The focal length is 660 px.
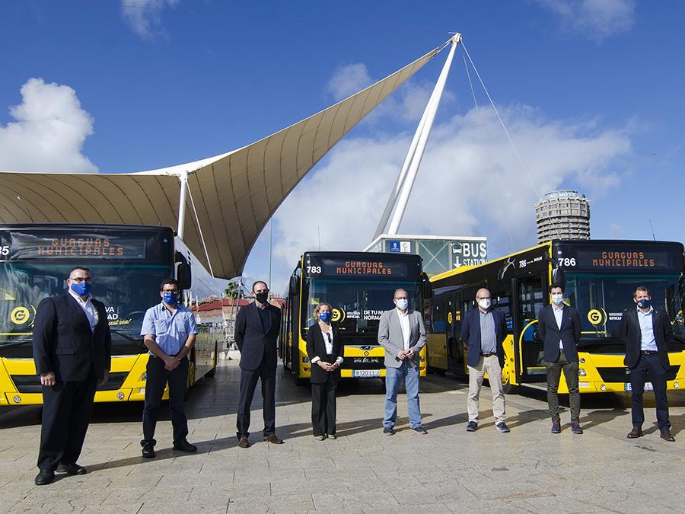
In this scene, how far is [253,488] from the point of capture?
5.19 metres

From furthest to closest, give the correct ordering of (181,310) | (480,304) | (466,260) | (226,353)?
(466,260) → (226,353) → (480,304) → (181,310)

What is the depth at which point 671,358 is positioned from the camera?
30.3 ft

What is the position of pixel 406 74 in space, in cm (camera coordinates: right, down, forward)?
(347, -995, 3583)

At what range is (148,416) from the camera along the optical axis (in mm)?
6501

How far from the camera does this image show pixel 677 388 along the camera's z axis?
915cm

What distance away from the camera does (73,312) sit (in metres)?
5.65

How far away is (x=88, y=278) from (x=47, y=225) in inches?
131

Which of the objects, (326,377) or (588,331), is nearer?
(326,377)

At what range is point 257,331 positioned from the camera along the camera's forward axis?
7.10 meters

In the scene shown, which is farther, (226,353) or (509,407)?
(226,353)

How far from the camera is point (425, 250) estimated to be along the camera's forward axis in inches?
2084

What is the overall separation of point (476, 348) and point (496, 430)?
101 cm

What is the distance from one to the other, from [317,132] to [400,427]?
2793 centimetres

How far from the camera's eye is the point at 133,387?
832 cm

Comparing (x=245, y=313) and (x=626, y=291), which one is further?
(x=626, y=291)

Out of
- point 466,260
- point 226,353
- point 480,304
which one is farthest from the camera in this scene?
point 466,260

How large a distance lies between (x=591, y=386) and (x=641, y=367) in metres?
2.06

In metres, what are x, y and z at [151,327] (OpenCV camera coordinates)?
(-1.89, 0.69, 6.67)

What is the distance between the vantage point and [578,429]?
7.54 metres

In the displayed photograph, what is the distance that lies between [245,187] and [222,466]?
33.1 meters

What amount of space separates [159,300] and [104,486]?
12.1 ft

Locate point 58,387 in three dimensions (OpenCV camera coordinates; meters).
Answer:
(-2.33, 1.07, 5.57)
